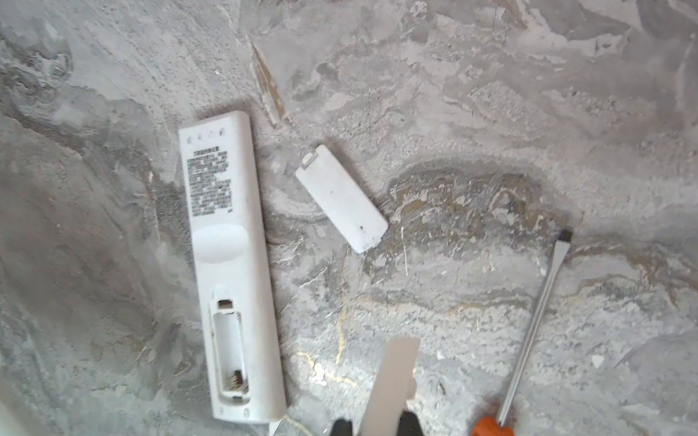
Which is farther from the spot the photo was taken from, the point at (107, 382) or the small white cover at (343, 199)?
the point at (107, 382)
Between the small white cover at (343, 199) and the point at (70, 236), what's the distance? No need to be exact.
25 centimeters
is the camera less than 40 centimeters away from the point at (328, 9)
yes
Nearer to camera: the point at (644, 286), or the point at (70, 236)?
the point at (644, 286)
